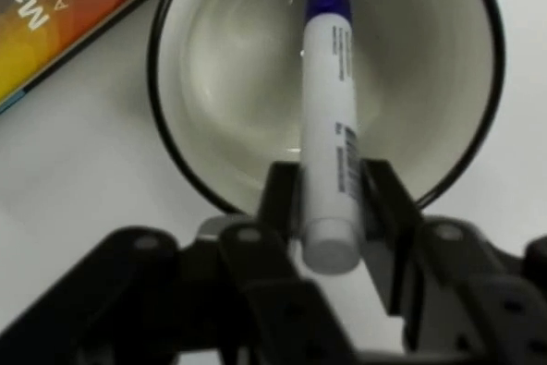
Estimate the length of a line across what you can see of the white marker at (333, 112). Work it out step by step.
Actual span ≈ 1.4 cm
Endpoints: (301, 113), (357, 112)
Span in pixels = sqrt((357 - 301)^2 + (113 - 112)^2) = 56 px
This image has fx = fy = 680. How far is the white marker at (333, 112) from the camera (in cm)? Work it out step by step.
Distance = focal length * actual span / span in pixels = 680 * 1.4 / 56 = 17.0 cm
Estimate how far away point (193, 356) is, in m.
0.121
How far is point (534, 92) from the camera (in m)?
0.269
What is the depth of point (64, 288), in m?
0.109
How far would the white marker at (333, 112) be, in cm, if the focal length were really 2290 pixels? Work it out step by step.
Distance = focal length * actual span / span in pixels = 2290 * 1.4 / 56 = 57.2 cm
